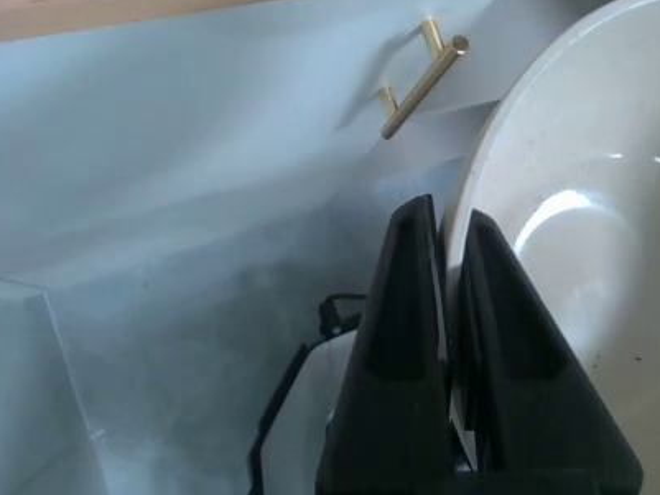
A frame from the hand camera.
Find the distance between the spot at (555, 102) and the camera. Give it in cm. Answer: 14.3 centimeters
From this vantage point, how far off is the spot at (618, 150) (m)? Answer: 0.167 meters
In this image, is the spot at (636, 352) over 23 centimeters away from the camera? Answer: No
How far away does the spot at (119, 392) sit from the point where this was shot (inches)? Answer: 34.6 inches
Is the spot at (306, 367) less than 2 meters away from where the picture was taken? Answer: Yes
